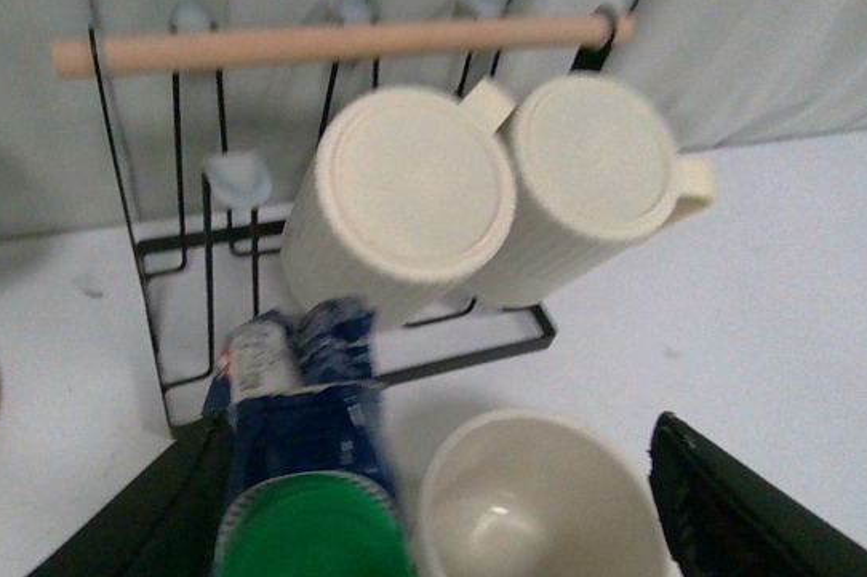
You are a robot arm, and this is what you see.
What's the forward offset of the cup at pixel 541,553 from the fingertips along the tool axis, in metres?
0.118 m
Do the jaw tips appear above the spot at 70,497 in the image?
Yes
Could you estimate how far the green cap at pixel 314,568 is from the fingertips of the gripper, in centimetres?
2.8 cm
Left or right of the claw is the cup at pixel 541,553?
Right
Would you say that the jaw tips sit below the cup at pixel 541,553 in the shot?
No
